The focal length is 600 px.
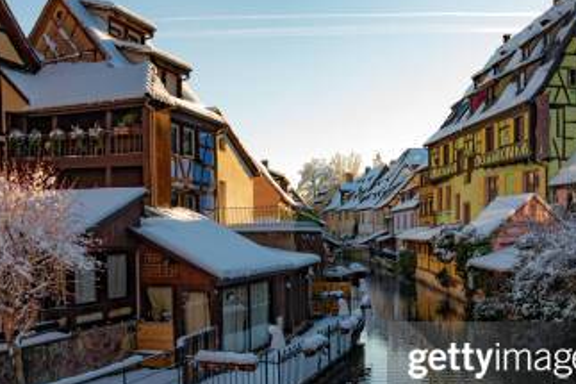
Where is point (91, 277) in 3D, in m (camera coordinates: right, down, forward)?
(-5.43, 2.39, 16.55)

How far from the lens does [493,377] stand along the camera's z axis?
60.3 ft

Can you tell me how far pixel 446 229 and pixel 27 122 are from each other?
939 inches

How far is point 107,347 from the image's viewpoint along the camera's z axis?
1658cm

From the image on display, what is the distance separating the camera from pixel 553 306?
17.7 metres

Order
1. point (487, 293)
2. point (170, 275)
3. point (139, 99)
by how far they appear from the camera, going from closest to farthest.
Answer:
point (170, 275), point (139, 99), point (487, 293)

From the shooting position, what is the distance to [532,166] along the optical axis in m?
35.9

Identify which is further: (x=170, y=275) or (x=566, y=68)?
(x=566, y=68)

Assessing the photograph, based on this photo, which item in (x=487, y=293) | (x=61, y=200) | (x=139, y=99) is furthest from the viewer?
(x=487, y=293)

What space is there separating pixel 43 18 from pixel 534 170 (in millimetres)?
27250

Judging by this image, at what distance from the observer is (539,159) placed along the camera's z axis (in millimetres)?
35047

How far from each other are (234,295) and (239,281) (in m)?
0.86

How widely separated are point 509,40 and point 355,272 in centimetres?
2612

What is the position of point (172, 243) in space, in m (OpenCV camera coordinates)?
(-3.36, 1.52, 17.42)

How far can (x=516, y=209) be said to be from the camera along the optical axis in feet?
98.1

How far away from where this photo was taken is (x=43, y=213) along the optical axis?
46.4 feet

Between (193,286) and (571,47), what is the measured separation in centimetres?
2841

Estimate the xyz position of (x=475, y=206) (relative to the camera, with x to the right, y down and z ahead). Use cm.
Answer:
(1289, 106, 4166)

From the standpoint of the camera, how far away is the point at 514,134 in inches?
1462

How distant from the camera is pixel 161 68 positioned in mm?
26300

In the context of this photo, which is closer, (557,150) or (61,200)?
(61,200)

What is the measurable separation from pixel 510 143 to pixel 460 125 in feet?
25.2

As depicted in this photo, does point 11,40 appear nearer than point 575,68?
Yes
